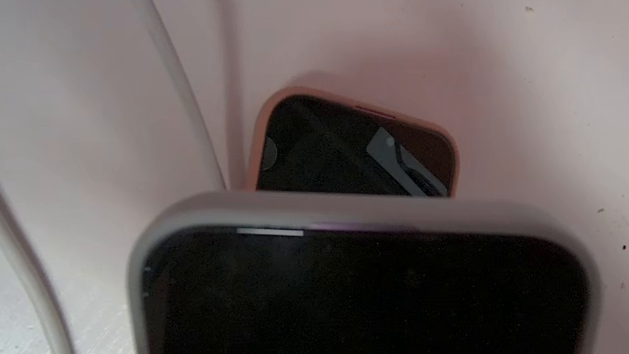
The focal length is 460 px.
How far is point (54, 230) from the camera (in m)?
0.141
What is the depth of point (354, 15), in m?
0.163
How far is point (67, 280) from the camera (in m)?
0.143
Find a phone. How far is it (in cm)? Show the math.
Pixel: (328, 144)
Opposite edges: (255, 137), (454, 147)
Size in pixels = √((454 - 255)² + (147 - 137)²) = 199 px
Actual size ≈ 7.1 cm
Distance = focal length · actual size / size in pixels = 460 · 7.1 / 199 = 16.4 cm
